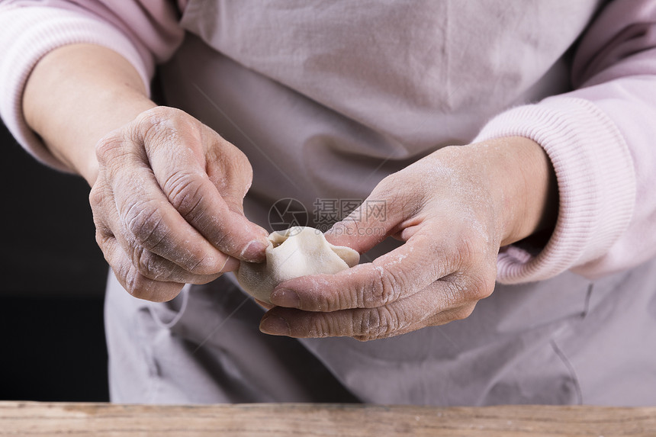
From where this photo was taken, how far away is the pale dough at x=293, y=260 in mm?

345mm

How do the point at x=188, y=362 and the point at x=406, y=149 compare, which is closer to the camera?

the point at x=406, y=149

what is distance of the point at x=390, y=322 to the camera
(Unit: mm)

336mm

